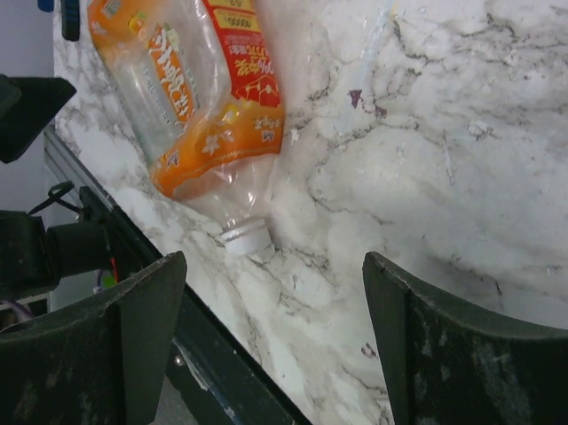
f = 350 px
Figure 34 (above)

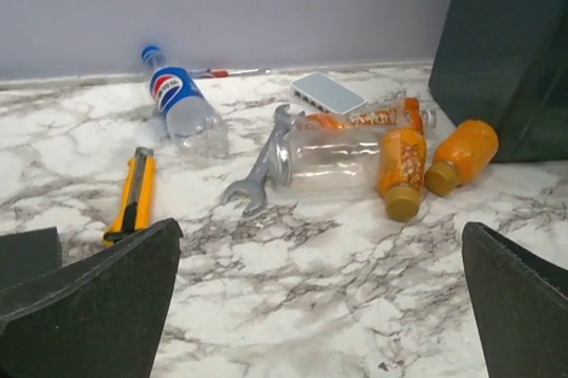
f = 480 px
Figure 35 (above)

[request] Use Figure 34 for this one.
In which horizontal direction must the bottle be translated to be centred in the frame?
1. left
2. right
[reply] 2
